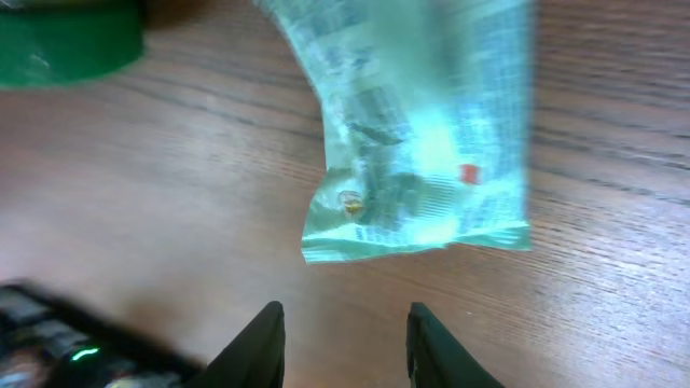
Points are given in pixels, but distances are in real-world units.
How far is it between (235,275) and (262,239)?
0.059 metres

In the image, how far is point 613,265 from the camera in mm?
129

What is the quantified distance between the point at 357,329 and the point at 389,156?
5.92 inches

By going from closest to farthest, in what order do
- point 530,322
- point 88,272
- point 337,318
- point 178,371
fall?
point 530,322 → point 337,318 → point 88,272 → point 178,371

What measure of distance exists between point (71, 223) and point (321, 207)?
321 millimetres

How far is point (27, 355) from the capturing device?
406mm

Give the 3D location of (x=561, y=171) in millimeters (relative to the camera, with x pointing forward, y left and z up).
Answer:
(118, -75, 7)

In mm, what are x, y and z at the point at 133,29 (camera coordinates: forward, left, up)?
(131, 79, 62)

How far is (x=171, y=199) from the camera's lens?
0.759ft

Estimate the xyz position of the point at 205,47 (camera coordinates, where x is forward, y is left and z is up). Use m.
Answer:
(0.150, 0.059, 0.063)

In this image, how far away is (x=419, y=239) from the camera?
0.394 ft

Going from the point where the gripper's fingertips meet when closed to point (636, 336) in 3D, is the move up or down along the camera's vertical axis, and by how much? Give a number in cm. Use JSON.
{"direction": "down", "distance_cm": 2.4}

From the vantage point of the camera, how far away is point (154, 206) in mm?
246

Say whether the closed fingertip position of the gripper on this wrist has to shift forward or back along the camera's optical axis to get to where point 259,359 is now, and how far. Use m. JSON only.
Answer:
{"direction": "back", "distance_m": 0.025}

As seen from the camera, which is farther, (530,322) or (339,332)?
(339,332)

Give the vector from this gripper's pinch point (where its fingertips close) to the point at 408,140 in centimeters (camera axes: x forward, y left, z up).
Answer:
(1.7, -2.1, 5.2)

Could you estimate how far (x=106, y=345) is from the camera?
1.400ft

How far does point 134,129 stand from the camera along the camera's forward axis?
8.08 inches

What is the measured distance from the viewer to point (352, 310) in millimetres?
217

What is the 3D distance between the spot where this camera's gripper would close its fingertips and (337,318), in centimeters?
14.3

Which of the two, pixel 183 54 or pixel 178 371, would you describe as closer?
pixel 183 54

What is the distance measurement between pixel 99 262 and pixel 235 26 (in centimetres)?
33.3

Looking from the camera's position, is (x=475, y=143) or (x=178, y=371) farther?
(x=178, y=371)

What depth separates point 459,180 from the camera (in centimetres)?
11.6

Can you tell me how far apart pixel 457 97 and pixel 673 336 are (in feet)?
0.424

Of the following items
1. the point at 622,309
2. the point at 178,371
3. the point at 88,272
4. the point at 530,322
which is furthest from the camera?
the point at 178,371

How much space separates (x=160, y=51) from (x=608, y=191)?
0.628 feet
